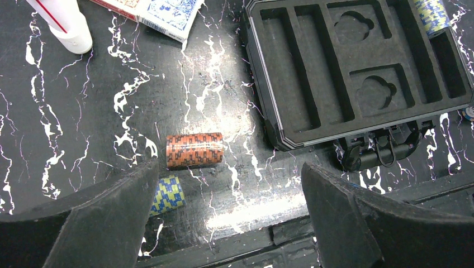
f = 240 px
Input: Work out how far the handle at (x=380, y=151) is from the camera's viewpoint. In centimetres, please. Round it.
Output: Around 35 centimetres.
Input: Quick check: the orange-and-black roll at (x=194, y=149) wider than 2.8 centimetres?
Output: Yes.
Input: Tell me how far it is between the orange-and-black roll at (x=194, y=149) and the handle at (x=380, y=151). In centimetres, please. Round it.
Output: Around 27 centimetres.
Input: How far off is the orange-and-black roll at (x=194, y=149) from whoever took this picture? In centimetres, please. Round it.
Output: Around 29 centimetres.
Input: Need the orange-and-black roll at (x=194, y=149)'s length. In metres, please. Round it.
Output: Around 0.07 metres.
